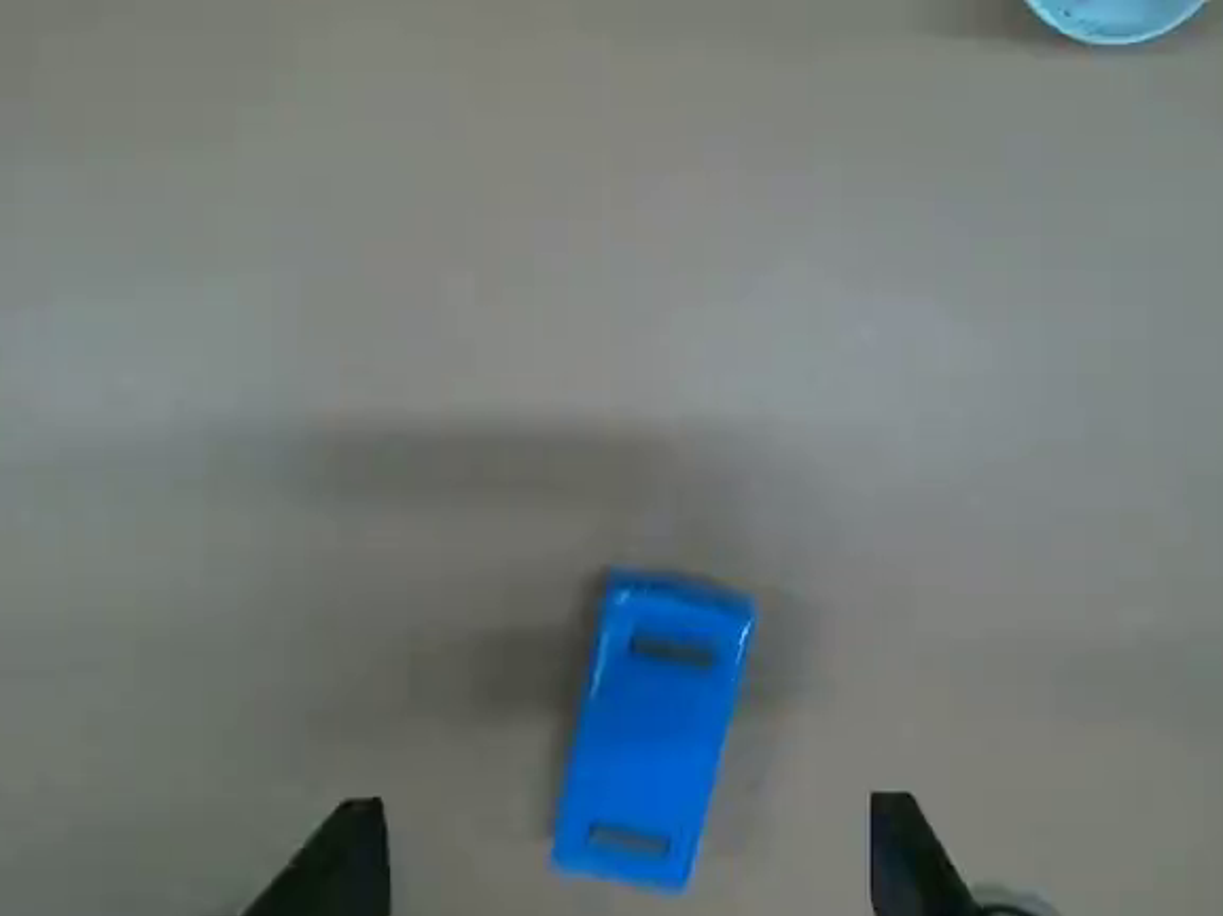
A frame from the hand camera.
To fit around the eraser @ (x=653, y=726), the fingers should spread 0.052 meters.
